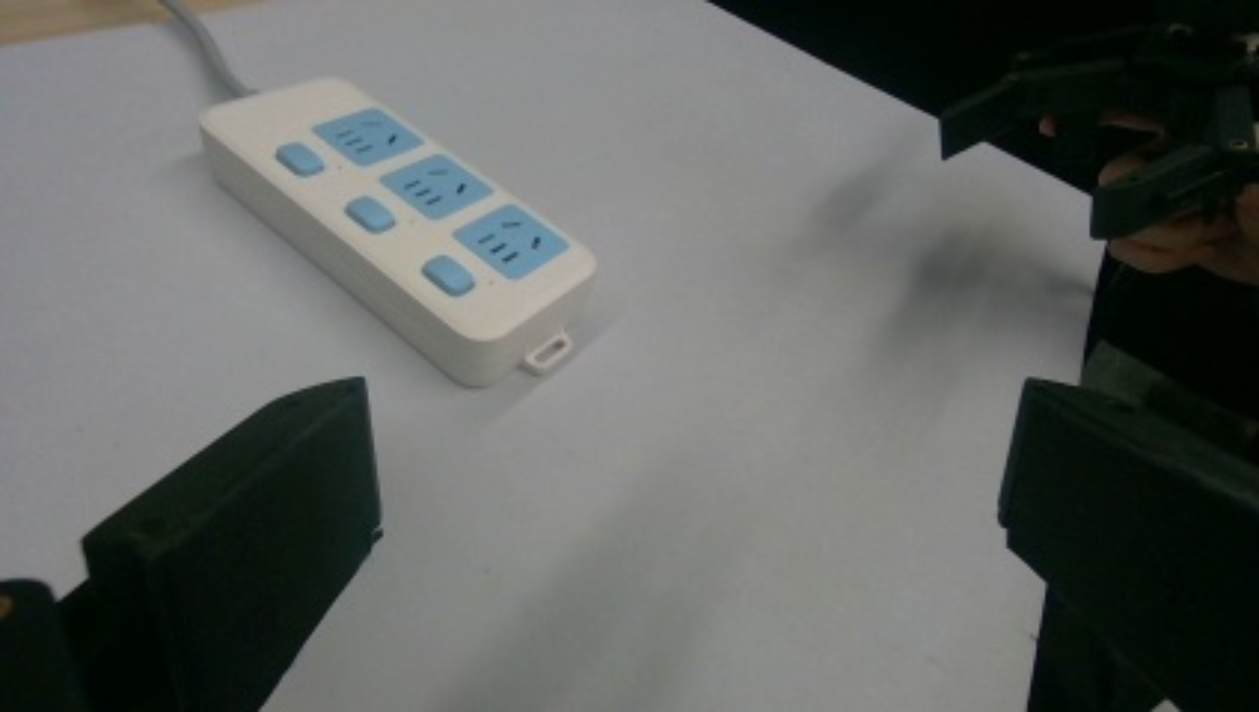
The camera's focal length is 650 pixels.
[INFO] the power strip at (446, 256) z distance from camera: 23.7 cm
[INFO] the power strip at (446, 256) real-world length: 17.4 cm
